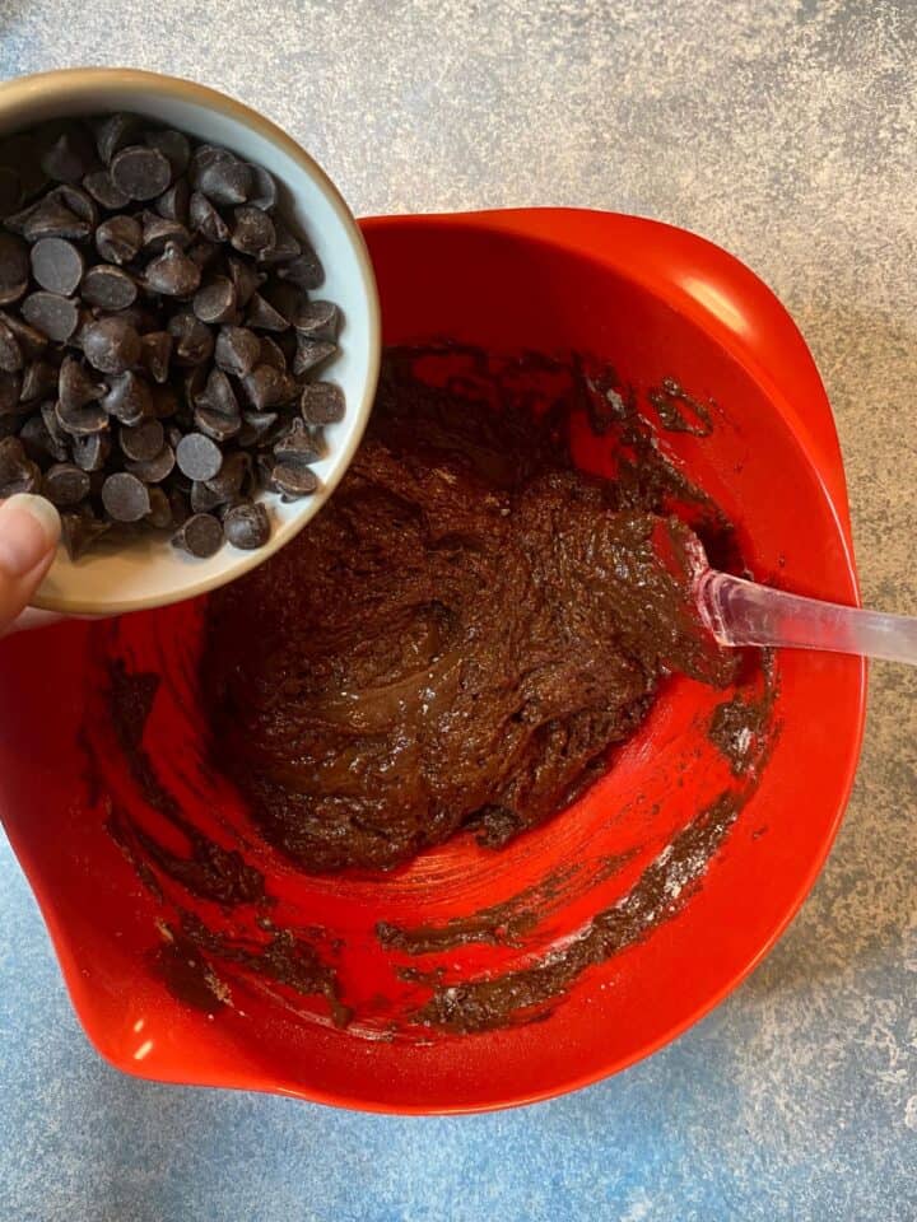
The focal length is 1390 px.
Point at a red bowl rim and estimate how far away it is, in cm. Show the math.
Pixel: (825, 475)
Edge pixels: (341, 1105), (743, 265)
Size in pixels = √((743 − 341)² + (1105 − 265)²) = 931 px
Real size ≈ 25.0 cm
Depth = focal length × real size ÷ size in pixels = 1390 × 25.0 ÷ 931 = 37.3 cm
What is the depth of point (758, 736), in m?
0.426
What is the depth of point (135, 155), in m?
0.332
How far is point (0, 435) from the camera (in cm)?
34.9
